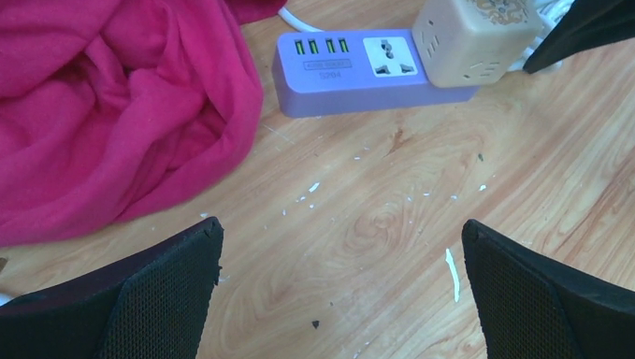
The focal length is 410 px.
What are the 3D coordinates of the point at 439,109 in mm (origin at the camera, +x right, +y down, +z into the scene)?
(95, -54, 310)

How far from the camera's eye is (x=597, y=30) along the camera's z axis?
20.0 cm

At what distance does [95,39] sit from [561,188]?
33.1cm

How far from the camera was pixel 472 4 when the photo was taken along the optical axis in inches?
9.14

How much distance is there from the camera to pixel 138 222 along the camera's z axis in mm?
235

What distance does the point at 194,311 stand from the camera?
12.7cm

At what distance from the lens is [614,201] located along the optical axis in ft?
1.01

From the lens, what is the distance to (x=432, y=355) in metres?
0.24

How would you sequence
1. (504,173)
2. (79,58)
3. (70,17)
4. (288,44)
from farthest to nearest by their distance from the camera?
(504,173) > (288,44) > (79,58) > (70,17)

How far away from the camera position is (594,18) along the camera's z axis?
0.18 meters

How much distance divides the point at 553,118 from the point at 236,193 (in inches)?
10.63

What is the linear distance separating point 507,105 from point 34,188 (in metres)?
0.33

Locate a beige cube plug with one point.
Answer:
(471, 23)

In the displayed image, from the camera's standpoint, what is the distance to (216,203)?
248mm

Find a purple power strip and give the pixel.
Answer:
(350, 73)

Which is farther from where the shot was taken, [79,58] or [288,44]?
[288,44]

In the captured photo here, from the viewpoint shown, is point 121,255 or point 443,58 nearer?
point 121,255

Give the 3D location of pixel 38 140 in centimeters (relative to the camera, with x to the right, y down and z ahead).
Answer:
(-14.5, -2.0, 21.8)

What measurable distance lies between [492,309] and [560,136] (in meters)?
0.27
